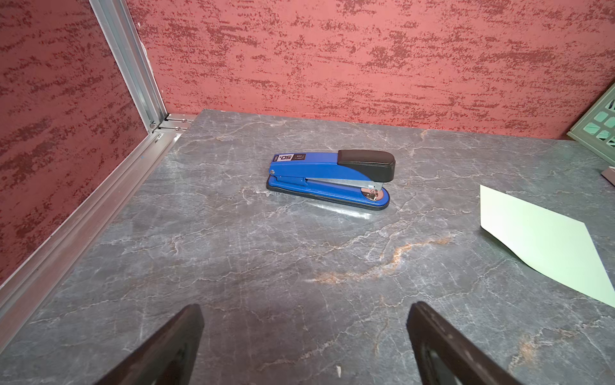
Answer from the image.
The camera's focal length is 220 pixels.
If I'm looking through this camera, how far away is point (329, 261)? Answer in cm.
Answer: 21.6 cm
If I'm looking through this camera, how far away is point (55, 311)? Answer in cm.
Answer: 16.9 cm
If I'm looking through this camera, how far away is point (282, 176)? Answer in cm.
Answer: 26.5 cm
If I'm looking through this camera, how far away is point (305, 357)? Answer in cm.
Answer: 16.0 cm
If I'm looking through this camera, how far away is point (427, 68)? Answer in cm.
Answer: 38.0 cm
